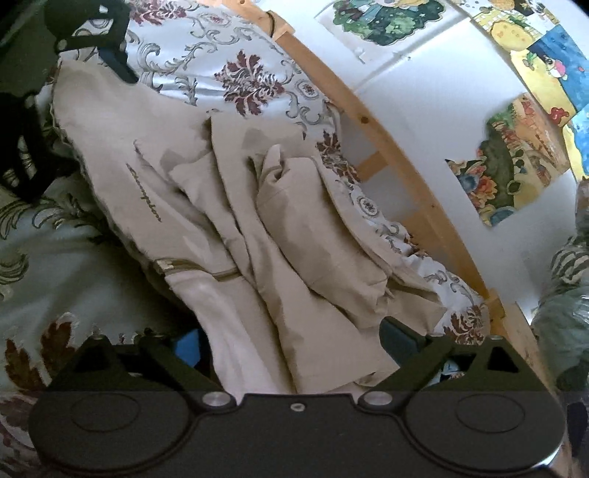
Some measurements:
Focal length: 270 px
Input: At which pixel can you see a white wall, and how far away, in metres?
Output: [423, 92], 0.61 m
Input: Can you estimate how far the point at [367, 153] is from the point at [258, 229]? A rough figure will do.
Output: My estimate is 0.49 m.
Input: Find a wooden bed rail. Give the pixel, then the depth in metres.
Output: [405, 176], 0.66 m
